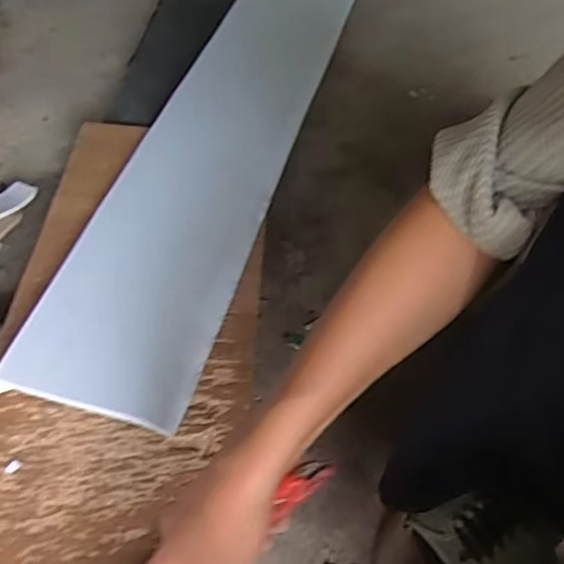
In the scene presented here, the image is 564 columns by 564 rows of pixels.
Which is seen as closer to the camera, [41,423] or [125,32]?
[41,423]

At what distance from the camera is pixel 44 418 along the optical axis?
20.00 inches

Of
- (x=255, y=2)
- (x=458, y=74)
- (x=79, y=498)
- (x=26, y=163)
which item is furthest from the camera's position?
(x=458, y=74)

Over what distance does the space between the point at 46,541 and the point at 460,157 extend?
392 millimetres

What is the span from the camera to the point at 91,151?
2.189 ft

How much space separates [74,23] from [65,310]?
2.027 feet

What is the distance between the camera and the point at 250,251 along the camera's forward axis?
24.54 inches

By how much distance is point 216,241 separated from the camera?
0.612m

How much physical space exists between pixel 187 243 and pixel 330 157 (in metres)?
0.326

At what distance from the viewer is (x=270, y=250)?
72.4 centimetres

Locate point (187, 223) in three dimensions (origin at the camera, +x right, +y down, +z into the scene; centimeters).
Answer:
(-9.3, -5.9, 60.3)

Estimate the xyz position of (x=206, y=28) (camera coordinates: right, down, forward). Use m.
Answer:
(-0.136, -0.456, 1.084)

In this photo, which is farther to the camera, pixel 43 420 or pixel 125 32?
pixel 125 32

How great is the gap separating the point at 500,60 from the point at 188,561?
101.8cm

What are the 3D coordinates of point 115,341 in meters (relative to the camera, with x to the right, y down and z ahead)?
(-0.145, 0.051, 0.535)

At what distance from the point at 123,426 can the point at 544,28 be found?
1.102m

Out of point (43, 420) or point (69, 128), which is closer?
point (43, 420)

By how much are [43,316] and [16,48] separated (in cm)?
59.2

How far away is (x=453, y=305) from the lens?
13.00 inches

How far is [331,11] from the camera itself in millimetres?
1054

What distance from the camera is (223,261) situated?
0.604 m

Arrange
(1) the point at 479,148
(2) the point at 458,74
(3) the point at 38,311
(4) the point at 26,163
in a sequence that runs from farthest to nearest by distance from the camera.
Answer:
(2) the point at 458,74 > (4) the point at 26,163 > (3) the point at 38,311 > (1) the point at 479,148

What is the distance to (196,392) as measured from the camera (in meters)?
0.533
